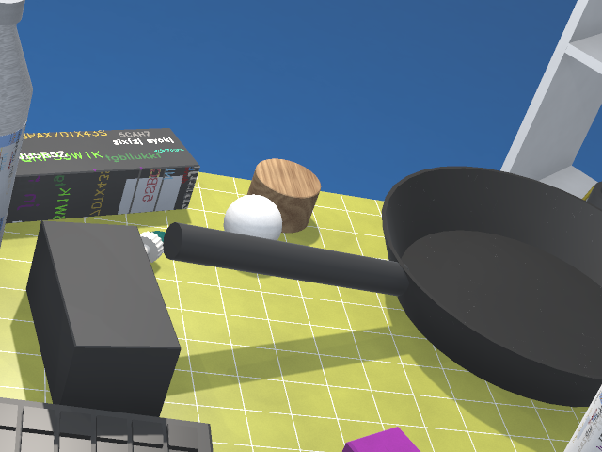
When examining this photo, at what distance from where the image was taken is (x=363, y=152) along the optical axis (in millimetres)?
2824

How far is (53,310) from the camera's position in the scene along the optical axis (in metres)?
0.682

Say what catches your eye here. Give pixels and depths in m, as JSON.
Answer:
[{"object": "cylinder", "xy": [287, 190], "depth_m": 0.868}, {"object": "pan", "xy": [472, 264], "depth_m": 0.916}]

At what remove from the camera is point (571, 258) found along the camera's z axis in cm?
95.9

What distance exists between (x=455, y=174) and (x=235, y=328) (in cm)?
25.2

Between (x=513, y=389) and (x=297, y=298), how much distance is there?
152mm

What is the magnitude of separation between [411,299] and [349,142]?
6.686 feet

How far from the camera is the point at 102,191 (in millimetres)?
818

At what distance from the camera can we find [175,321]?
0.763m

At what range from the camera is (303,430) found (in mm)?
716

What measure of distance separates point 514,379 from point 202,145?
1892mm

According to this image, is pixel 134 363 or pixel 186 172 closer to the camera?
pixel 134 363

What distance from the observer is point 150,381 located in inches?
26.34

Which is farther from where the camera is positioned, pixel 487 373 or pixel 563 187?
pixel 563 187

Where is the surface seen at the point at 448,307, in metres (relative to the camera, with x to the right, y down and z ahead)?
(0.102, 0.056, 0.859)

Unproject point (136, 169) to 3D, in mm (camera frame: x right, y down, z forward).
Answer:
(-109, -37, 822)

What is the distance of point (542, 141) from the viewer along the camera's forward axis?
2.131 metres

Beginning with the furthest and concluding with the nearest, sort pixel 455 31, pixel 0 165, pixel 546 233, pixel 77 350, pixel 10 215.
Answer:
pixel 455 31 > pixel 546 233 > pixel 10 215 > pixel 0 165 > pixel 77 350
